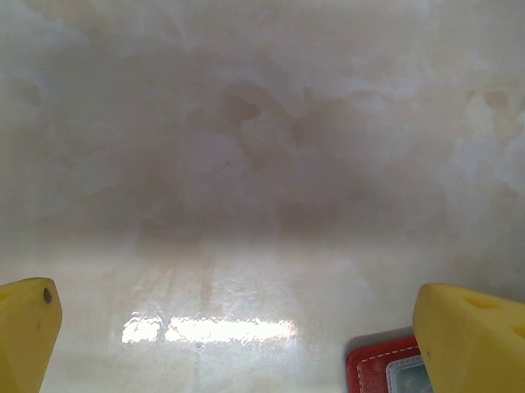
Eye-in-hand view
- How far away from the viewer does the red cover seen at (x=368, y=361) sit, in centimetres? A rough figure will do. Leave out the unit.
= 14
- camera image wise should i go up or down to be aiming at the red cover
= down
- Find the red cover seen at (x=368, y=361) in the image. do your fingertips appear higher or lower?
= higher
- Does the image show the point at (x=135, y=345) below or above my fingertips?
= below
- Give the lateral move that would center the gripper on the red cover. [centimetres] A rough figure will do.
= right by 5
